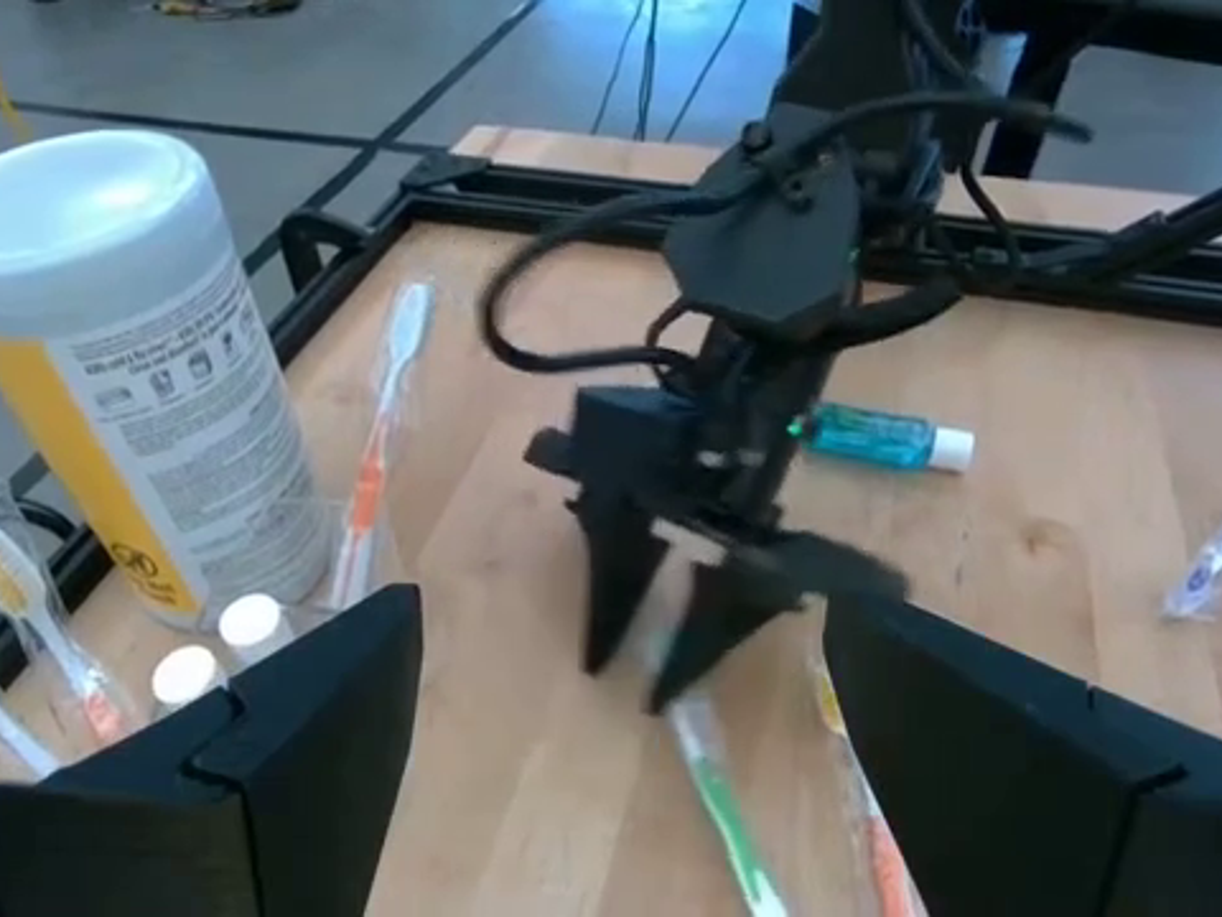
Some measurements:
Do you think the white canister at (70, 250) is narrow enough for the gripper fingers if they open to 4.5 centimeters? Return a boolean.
False

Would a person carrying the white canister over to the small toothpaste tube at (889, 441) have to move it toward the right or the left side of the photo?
right

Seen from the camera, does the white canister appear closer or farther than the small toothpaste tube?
closer

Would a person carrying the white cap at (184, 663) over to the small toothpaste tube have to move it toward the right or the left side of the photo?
right

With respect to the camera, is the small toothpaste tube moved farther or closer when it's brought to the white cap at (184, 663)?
closer

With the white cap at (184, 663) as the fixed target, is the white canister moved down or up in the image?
down

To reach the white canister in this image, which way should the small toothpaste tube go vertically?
up

